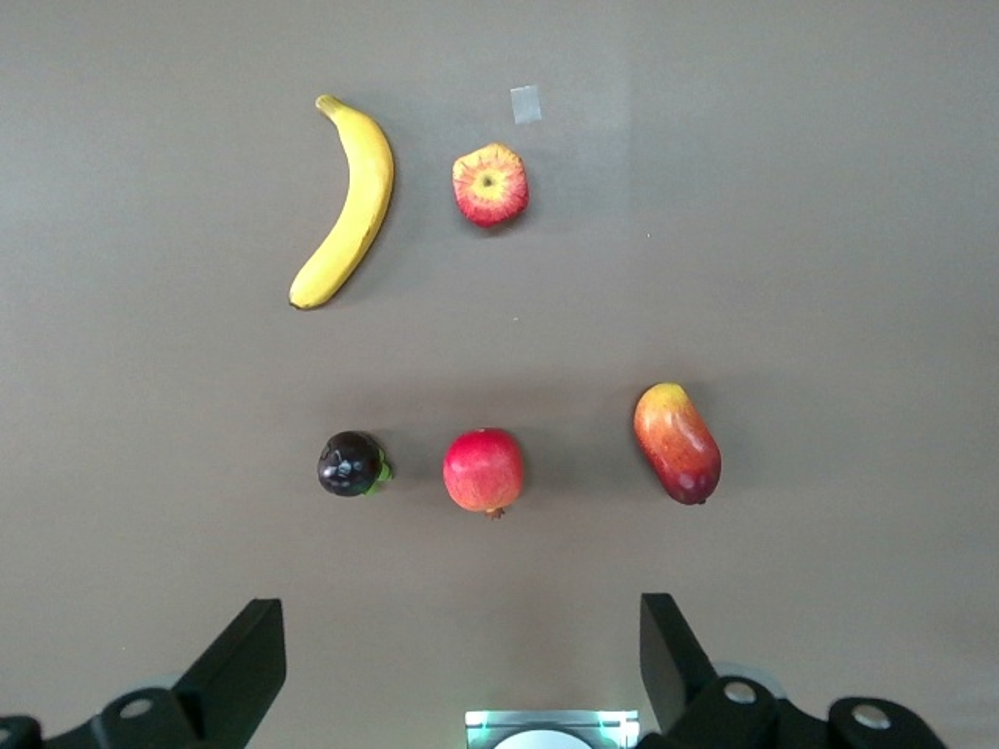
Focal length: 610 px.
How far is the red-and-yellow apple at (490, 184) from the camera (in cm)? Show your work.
Real span: about 6.1 cm
Edges: (477, 150), (504, 220)
Span in pixels = sqrt((504 - 477)^2 + (220 - 150)^2) = 75 px
Distance = focal length * real span / span in pixels = 610 * 6.1 / 75 = 49.6 cm
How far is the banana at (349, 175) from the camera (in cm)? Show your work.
Real span: about 16.3 cm
Edges: (333, 294), (358, 111)
Span in pixels = sqrt((358 - 333)^2 + (294 - 111)^2) = 185 px
Distance = focal length * real span / span in pixels = 610 * 16.3 / 185 = 53.7 cm
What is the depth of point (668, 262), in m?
0.563
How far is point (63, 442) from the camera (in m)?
0.633
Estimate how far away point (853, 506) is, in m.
0.611
